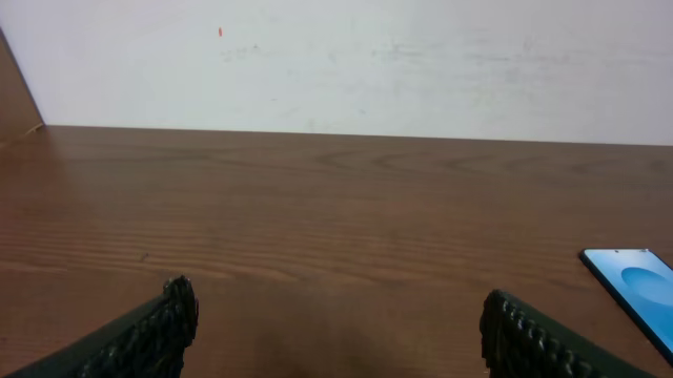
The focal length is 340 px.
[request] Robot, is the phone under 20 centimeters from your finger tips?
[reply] no
